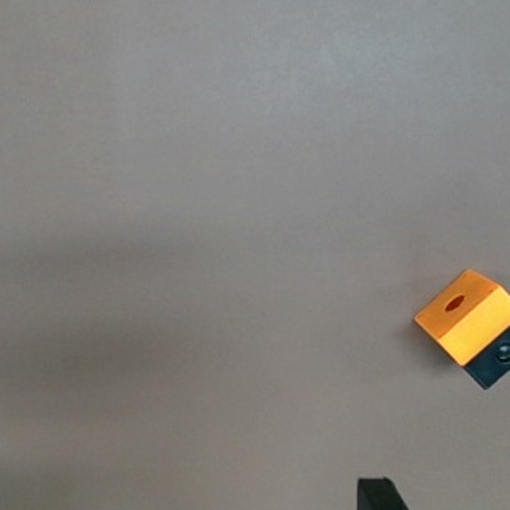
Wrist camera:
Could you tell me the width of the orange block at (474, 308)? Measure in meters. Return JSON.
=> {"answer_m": 0.069}
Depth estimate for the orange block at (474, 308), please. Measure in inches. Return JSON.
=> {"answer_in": 22.4}
